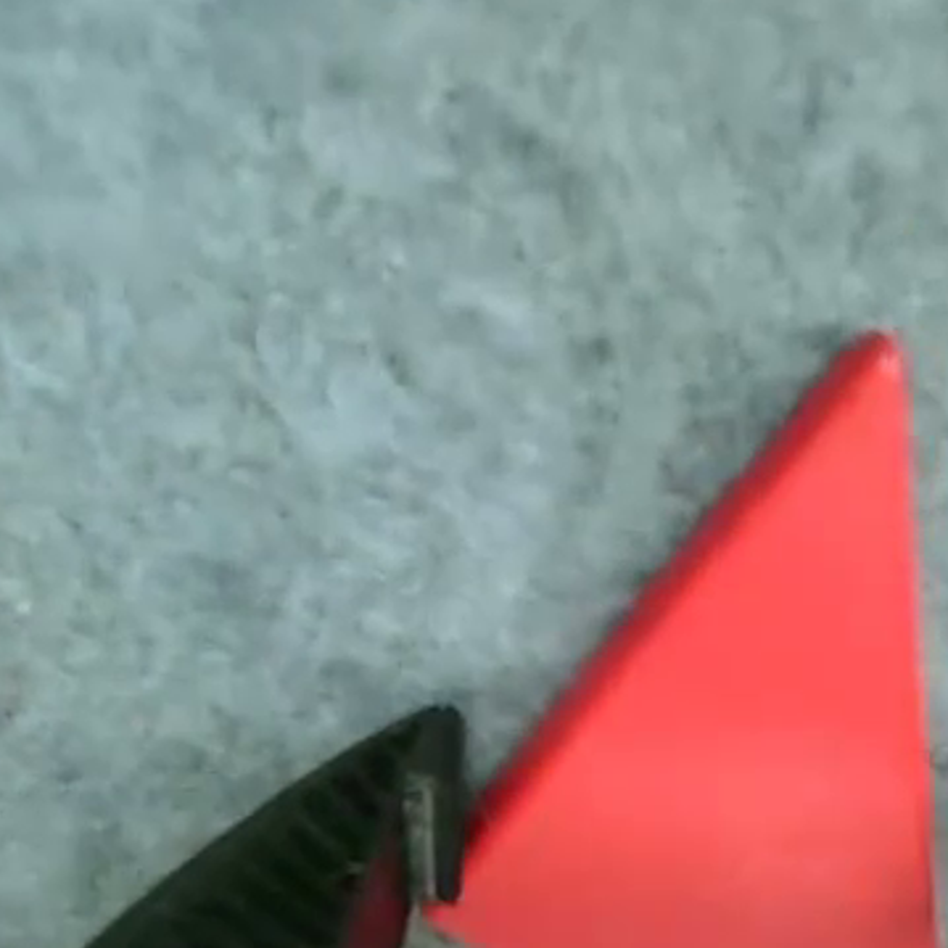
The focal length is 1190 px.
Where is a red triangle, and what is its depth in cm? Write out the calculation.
Position in the image: (698, 862)
Endpoints: (513, 764), (922, 743)
Size in the image = √((922 − 513)² + (764 − 743)²) = 410 px
True size ≈ 3.8 cm
Depth = focal length × true size ÷ size in the image = 1190 × 3.8 ÷ 410 = 11.0 cm
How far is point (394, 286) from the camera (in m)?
0.10
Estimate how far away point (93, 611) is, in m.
0.11
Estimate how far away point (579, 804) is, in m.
0.11
